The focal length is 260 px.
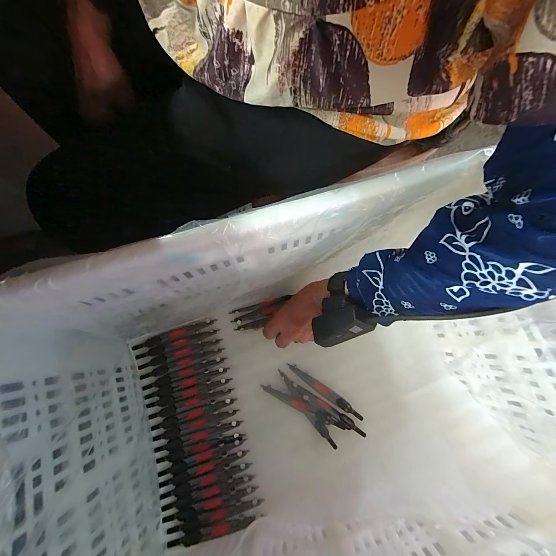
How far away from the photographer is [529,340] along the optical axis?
0.242 metres

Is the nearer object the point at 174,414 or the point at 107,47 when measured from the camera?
the point at 107,47

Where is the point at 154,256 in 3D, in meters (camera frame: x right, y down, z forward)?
(-0.093, -0.016, 0.196)

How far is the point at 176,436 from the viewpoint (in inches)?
15.05

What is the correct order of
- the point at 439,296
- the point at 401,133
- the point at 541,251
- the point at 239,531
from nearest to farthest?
the point at 541,251 < the point at 439,296 < the point at 401,133 < the point at 239,531

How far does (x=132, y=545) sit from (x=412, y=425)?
0.367m

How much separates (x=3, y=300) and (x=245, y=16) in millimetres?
246

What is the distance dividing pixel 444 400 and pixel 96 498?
0.422 metres

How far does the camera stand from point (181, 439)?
0.380m

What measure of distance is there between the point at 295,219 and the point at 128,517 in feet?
1.246

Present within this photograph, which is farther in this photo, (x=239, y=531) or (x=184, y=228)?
(x=239, y=531)

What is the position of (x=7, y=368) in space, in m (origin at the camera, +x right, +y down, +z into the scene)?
(-0.223, 0.075, 0.214)

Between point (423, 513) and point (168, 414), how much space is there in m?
0.347

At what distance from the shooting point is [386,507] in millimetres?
310

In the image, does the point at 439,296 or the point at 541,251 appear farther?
the point at 439,296

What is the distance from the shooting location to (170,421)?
15.25 inches

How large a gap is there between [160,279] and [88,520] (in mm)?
245

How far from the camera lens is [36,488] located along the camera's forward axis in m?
0.211

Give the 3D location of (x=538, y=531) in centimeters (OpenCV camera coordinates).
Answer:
(23.6, 23.0, 23.6)

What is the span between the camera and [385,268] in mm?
259

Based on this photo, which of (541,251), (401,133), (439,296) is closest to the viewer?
(541,251)

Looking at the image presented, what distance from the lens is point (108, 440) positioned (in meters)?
0.306

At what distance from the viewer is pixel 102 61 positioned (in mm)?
293
